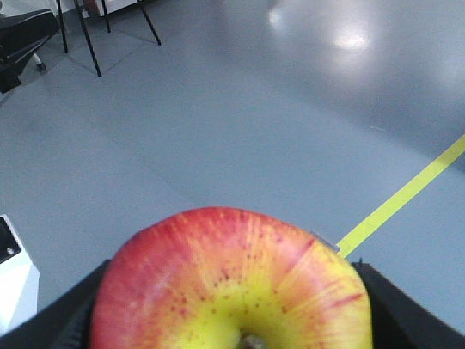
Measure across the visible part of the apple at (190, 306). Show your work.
Actual size: about 5.9 cm
Edges: (94, 306), (369, 306)
Size in the image = 369 - 94 = 275 px
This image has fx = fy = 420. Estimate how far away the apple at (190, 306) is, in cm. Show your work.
Distance = focal length * actual size / size in the image = 420 * 5.9 / 275 = 9.0 cm
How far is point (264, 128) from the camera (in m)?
1.98
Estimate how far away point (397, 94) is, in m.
2.05
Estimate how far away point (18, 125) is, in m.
2.26
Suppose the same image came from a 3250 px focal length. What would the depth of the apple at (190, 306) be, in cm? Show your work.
Distance = focal length * actual size / size in the image = 3250 * 5.9 / 275 = 69.7 cm
